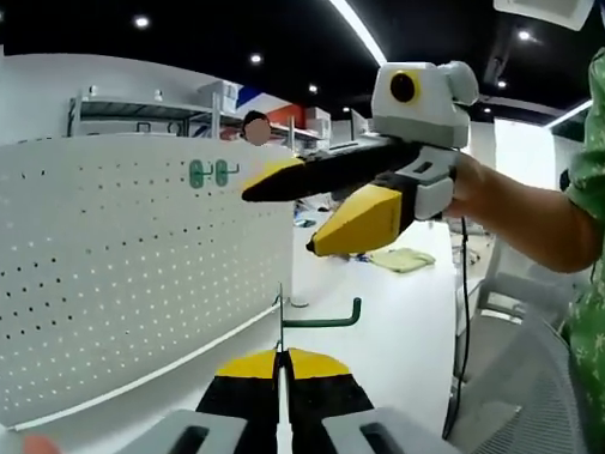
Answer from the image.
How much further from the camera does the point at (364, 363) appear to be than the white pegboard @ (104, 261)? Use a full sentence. Along the viewing axis, the point at (364, 363) lies beyond the white pegboard @ (104, 261) by 5.6 inches.
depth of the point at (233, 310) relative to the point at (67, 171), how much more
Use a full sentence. The depth offset of the point at (233, 310) relative to the point at (67, 171) is 10.8 inches.
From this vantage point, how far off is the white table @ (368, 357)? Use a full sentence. Relative to the camera, the white table @ (368, 357) sits at a depth of 16.0 inches.
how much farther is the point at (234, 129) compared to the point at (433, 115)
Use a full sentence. Depth-wise, the point at (234, 129) exceeds the point at (433, 115) by 120.0 inches.
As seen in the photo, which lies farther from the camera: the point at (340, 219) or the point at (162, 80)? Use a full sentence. Ranking the point at (340, 219) and the point at (162, 80) by depth, the farther comes out as the point at (162, 80).
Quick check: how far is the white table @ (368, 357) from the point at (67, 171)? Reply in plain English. Straight-line distance, the white table @ (368, 357) to the point at (67, 171): 21.2 inches.
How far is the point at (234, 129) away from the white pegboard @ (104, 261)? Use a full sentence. Taking depth into account, the point at (234, 129) and the white pegboard @ (104, 261) are 130.8 inches apart.
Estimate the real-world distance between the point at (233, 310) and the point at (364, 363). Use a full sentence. The direct distance between the point at (233, 310) and the point at (364, 363) works out to 10.6 inches.
